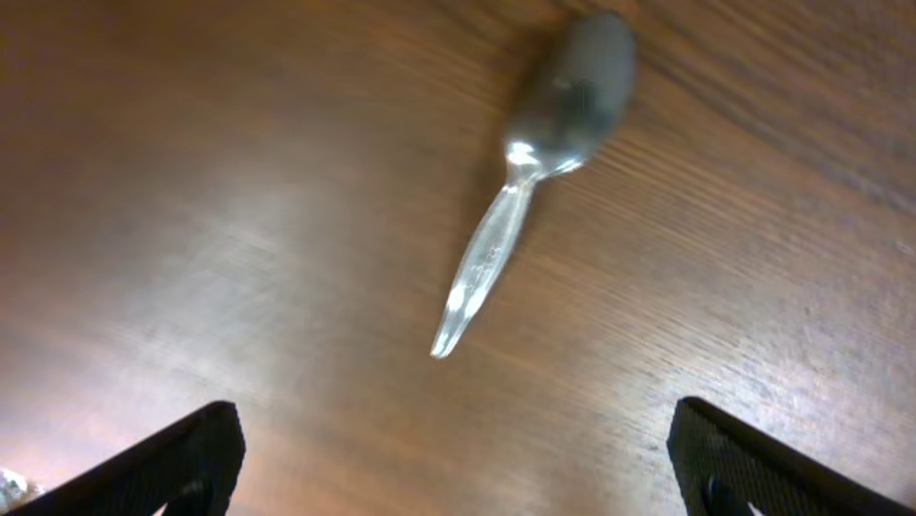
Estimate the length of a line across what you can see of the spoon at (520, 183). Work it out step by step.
Actual span ≈ 9.5 cm
Edges: (451, 287), (626, 26)
Span in pixels = sqrt((626 - 451)^2 + (287 - 26)^2) = 314 px
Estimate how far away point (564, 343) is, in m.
0.17
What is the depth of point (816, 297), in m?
0.15
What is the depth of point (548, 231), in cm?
15.2
